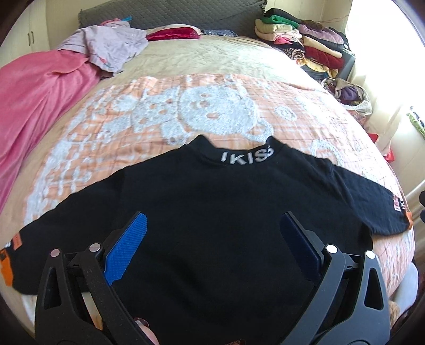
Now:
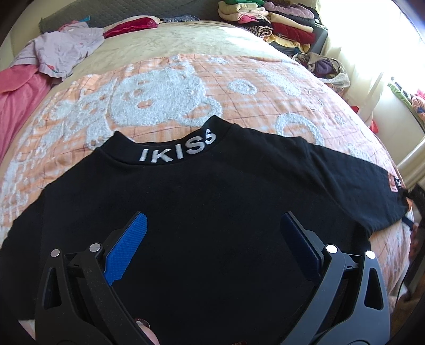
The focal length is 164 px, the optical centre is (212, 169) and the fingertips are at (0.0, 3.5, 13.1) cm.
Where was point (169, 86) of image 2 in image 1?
[230, 103]
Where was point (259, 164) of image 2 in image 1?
[301, 174]
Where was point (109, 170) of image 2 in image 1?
[198, 163]
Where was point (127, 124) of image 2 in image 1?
[201, 129]
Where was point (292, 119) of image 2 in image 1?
[322, 144]
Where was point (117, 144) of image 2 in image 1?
[203, 145]
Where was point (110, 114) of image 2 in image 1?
[182, 118]
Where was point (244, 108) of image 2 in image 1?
[288, 132]
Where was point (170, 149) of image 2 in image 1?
[243, 155]
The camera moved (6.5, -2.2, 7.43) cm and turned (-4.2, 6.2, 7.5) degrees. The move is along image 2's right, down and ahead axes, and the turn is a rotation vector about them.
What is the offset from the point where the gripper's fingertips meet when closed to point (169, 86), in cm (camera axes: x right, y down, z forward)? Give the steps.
Match in image 1: (230, 103)
Lens distortion: too large to triangulate
Estimated depth ~ 28.6 cm
Right of the camera ~ -8.5 cm
Down from the camera ~ -16.4 cm
Offset = (right, down, depth) - fingertips = (-8.5, -16.4, 28.6) - (0.0, 3.5, 13.1) = (-8.5, -19.9, 15.5) cm
Between the fingers? no
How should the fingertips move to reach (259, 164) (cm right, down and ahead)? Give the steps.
Match in image 1: (301, 174)
Lens distortion: too large to triangulate
Estimated depth ~ 18.4 cm
Right of the camera ~ 5.5 cm
Down from the camera ~ -0.6 cm
Offset = (right, down, depth) - fingertips = (5.5, -0.6, 18.4) - (0.0, 3.5, 13.1) = (5.5, -4.1, 5.3) cm
Between the fingers? no
